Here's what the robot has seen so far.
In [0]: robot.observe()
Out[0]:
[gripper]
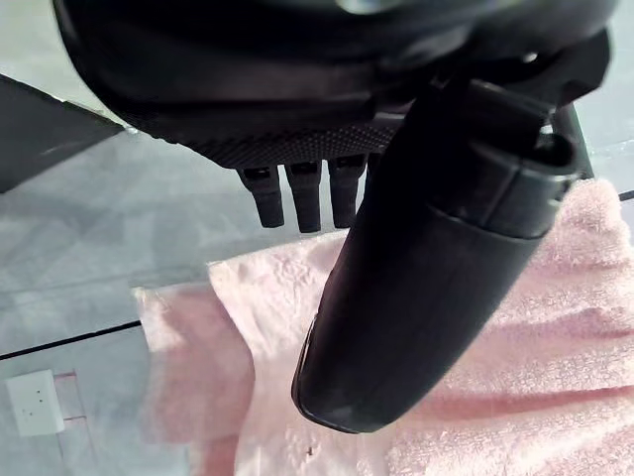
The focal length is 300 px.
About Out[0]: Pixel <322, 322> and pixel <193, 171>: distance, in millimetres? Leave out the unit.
308
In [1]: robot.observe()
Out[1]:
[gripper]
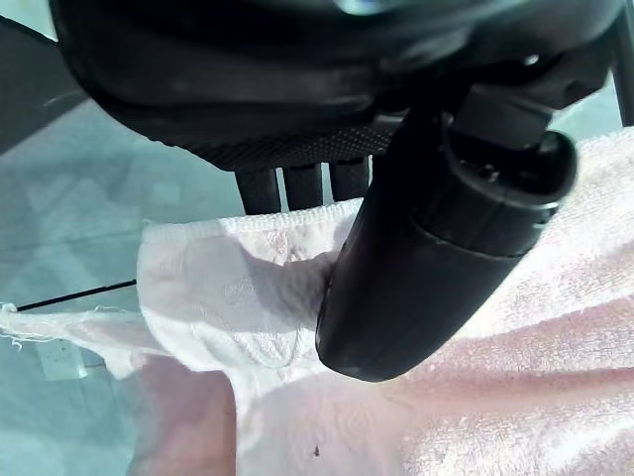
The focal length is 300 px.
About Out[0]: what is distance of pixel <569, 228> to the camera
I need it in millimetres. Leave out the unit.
185
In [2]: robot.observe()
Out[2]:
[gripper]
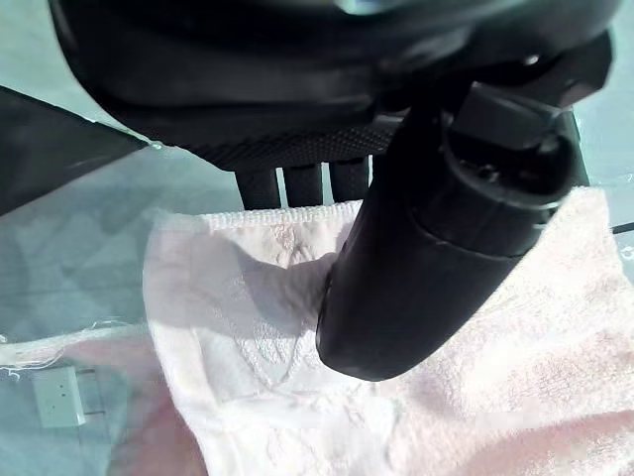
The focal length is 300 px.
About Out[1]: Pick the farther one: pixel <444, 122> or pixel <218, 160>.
pixel <218, 160>
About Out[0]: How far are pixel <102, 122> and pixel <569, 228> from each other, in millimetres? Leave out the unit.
451
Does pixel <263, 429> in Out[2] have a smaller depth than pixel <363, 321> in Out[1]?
No.
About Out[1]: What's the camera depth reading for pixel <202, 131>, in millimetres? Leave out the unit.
62
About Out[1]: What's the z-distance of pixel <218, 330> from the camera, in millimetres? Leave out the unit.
104
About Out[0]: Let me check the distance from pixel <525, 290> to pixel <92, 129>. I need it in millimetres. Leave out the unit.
454
